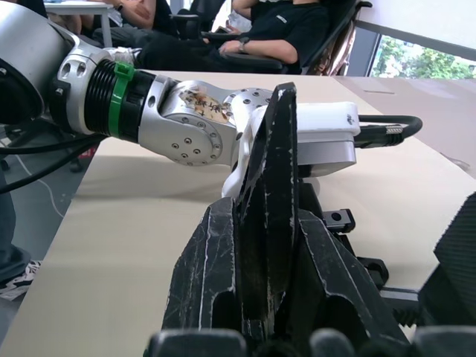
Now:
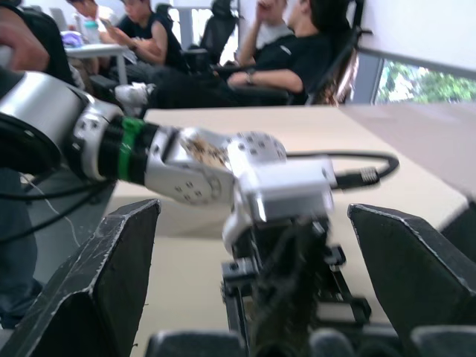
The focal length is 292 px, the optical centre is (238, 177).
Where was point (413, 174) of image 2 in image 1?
[415, 146]
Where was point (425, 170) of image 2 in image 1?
[425, 143]
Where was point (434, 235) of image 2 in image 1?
on the gripper
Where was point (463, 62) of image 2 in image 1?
[463, 40]
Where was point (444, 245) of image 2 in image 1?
on the gripper
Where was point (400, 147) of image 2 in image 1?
hidden
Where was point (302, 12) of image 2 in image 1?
out of view
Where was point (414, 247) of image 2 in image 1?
on the gripper
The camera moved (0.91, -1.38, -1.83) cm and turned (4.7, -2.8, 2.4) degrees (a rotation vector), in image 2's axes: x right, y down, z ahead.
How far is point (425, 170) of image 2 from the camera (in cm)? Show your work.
Same point in image 1: (425, 143)
Lens distortion: small
Without the rotation = (425, 143) rotated by (-4.7, 2.8, -2.4) degrees = (443, 158)
Disparity in x = 443 - 425 = 18 px
Pixels from centre = 443 - 238 = 205 px
Depth = (focal length × move right - pixels from centre × move ahead) / disparity = (292 × 0.91 - 205 × (-1.83)) / 18 = (265.72 - (-375.15)) / 18 = 640.87 / 18 = 35.6 cm
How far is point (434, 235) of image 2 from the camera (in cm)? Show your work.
Same point in image 1: it moves with the camera, so can't triangulate
Estimated depth ≈ 7.0 cm
